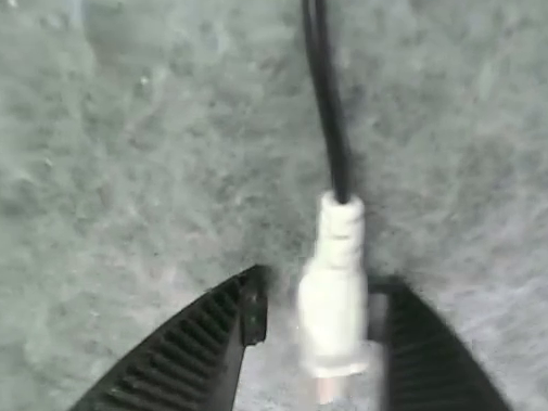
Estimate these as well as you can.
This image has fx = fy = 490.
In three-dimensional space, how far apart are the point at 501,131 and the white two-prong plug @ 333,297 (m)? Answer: approx. 0.051 metres
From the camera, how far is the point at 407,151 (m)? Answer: approx. 0.100 metres
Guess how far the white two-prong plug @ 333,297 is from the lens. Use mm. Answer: approx. 113 millimetres
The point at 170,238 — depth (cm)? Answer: approx. 11.5 centimetres
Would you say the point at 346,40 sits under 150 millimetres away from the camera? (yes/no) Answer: yes
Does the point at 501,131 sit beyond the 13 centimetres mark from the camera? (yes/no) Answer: no
